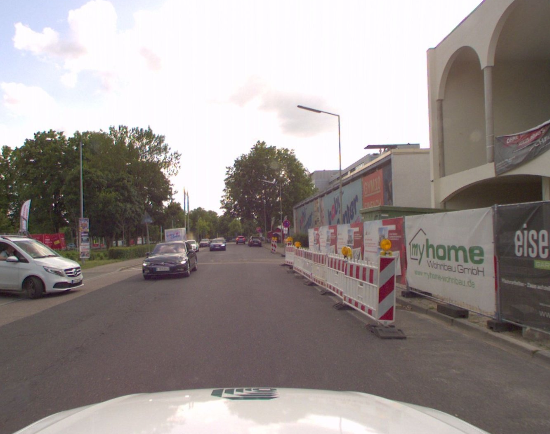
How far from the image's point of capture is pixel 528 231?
609 cm

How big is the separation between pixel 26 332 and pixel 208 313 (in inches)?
131

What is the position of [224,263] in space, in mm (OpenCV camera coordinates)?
(-3144, 2733, 23285)

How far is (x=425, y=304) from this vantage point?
932cm

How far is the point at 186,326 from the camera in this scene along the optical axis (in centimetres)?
679

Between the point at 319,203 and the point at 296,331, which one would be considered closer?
the point at 296,331

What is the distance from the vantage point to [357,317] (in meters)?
7.84

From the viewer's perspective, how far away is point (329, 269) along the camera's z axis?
35.5 feet

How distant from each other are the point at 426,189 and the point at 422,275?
21.2m

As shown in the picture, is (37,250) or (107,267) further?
(107,267)

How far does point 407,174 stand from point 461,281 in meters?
22.5

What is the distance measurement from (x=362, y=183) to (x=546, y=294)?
105 feet

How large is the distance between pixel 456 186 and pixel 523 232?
16768 millimetres

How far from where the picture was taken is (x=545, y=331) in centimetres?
591

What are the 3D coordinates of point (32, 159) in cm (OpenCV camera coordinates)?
(-4340, -1014, 6784)

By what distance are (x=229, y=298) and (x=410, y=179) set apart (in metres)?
22.4

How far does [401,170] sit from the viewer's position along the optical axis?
29195mm

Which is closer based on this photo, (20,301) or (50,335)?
(50,335)

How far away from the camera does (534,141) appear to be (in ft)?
54.3

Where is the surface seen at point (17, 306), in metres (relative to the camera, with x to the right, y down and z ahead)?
(-7.22, 2.44, 10.38)

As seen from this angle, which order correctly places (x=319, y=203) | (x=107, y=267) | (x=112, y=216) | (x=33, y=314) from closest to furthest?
(x=33, y=314) < (x=107, y=267) < (x=112, y=216) < (x=319, y=203)

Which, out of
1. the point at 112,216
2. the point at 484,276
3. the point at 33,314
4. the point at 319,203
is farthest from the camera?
the point at 319,203

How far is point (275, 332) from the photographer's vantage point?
6483mm
